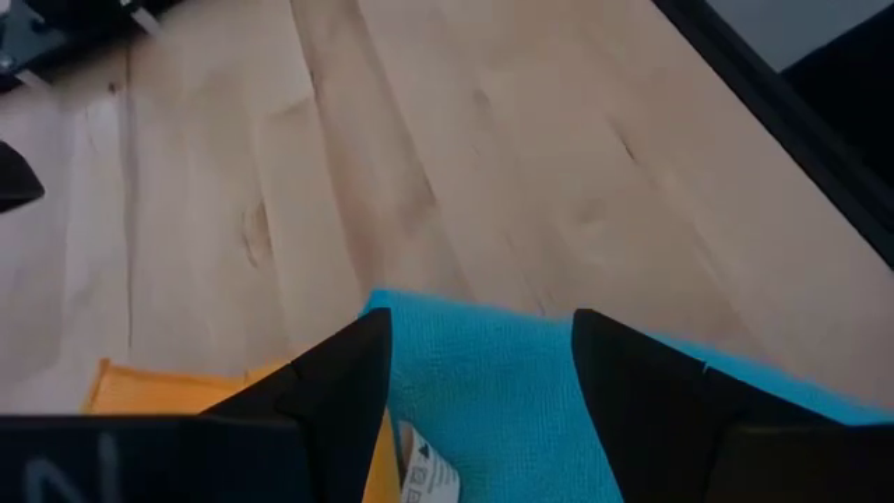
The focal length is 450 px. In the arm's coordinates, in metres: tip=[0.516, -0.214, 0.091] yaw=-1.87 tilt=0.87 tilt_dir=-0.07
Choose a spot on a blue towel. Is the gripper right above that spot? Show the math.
Blue towel: at (488, 405)
Spot straight below the gripper: (523, 385)
Gap right in the image ≈ -0.013 m
Gap up in the image ≈ -0.006 m
Image right, in the arm's axes = (cos(yaw), sin(yaw)) = (cos(-1.87), sin(-1.87)) = (-0.295, -0.956)
Image up, in the arm's axes = (-sin(yaw), cos(yaw)) = (0.956, -0.295)
Move = gap right * image right + gap up * image up = -0.013 * (-0.295, -0.956) + (-0.006) * (0.956, -0.295) = (-0.002, 0.014) m
Goal = tip + move = (0.516, -0.214) + (-0.002, 0.014) = (0.514, -0.200) m
Length of the move = sqrt((-0.002)^2 + 0.014^2) = 0.014 m
Lined up (within 0.02 m)? 0.014 < 0.02, so yes
